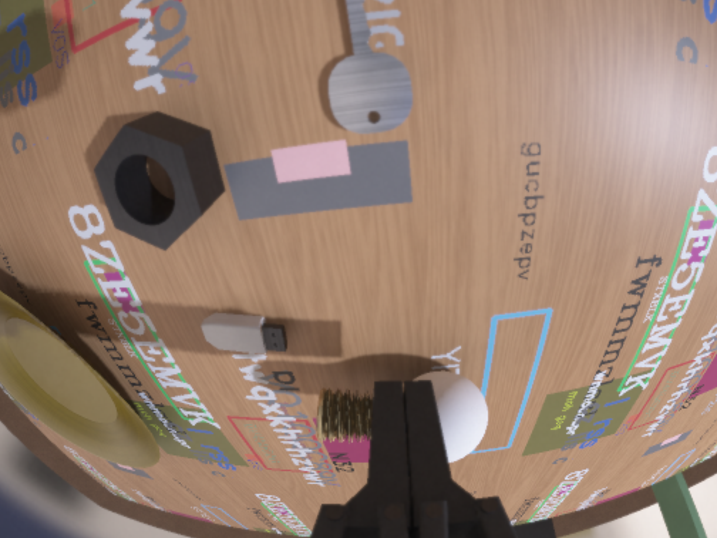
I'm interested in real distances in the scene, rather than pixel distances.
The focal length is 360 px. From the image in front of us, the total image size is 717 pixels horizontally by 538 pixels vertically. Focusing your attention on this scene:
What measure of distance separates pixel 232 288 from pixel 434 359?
9.5 cm

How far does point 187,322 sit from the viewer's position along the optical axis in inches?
6.26

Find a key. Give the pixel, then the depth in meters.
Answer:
[367, 73], 0.094 meters

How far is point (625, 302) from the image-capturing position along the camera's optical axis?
0.140 m

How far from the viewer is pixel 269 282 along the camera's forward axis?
5.59 inches

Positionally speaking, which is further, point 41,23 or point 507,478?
point 507,478

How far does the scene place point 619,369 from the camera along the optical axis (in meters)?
0.167

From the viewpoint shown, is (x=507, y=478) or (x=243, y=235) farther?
(x=507, y=478)

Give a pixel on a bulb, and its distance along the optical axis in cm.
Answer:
(451, 403), 13.6 cm

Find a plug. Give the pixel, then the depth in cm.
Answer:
(243, 333), 14.8 cm

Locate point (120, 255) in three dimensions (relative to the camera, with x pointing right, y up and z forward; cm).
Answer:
(-10.8, 0.4, 14.0)

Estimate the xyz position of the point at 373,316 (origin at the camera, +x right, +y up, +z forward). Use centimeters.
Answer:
(0.6, -2.0, 14.9)

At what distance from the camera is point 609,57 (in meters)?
0.084

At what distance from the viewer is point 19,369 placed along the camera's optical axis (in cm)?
21.2

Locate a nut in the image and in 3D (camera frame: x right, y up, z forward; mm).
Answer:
(137, 188), at (-80, 27, 112)

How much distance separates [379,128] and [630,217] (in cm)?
10.6

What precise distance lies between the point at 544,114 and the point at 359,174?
64mm

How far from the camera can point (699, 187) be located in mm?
104

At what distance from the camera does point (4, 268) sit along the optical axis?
15.4cm

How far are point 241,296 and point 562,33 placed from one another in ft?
0.506

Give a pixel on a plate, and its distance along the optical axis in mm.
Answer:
(53, 379), 210 mm
